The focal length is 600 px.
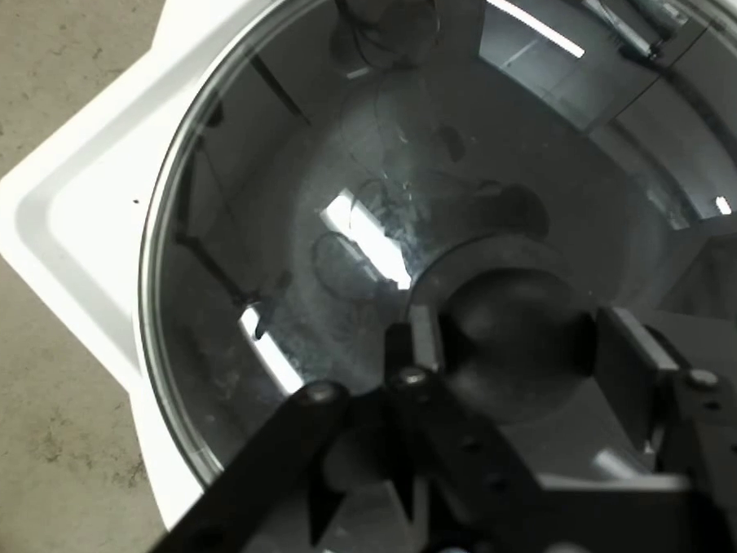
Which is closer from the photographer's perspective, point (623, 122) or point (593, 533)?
point (593, 533)

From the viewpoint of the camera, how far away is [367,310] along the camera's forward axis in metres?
0.212

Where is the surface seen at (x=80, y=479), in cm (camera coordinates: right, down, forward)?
(-64.7, 45.7, 139.3)

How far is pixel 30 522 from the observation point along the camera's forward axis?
1428mm

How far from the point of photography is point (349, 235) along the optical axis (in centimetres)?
21.4

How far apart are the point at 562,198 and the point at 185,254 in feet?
0.450

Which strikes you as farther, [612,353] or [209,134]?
[209,134]

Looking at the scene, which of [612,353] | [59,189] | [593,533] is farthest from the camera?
[59,189]

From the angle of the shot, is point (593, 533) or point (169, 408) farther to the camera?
point (169, 408)

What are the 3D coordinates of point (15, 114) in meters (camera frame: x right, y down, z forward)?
(-0.671, -0.309, 1.188)

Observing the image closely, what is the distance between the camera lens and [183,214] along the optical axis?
21.8 cm

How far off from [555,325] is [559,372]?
0.50 inches

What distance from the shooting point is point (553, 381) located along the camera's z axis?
161 millimetres

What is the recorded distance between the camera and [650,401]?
0.131m

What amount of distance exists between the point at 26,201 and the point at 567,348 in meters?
0.311

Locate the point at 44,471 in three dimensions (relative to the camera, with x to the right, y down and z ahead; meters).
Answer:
(-0.725, 0.437, 1.392)

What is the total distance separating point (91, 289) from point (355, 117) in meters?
0.237

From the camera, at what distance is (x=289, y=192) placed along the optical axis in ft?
0.725

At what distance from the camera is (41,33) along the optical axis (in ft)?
3.760

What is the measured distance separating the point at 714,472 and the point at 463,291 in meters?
0.089

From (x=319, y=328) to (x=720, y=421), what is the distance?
14.0 cm

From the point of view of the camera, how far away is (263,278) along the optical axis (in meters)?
0.222

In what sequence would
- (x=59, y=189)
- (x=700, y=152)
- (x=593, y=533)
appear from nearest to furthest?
(x=593, y=533)
(x=700, y=152)
(x=59, y=189)
